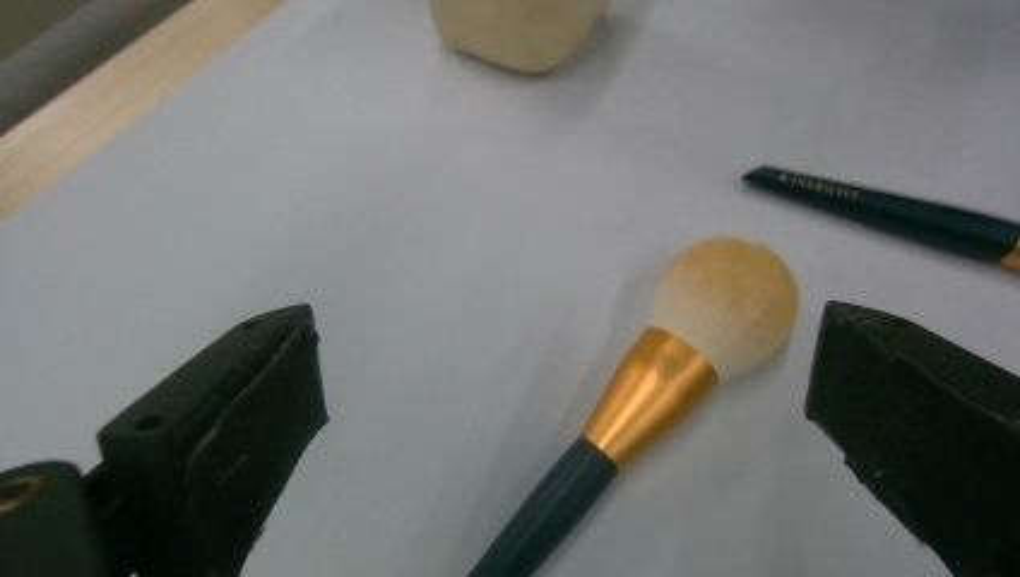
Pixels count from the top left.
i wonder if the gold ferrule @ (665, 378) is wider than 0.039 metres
No
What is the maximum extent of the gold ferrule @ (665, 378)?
0.044 metres
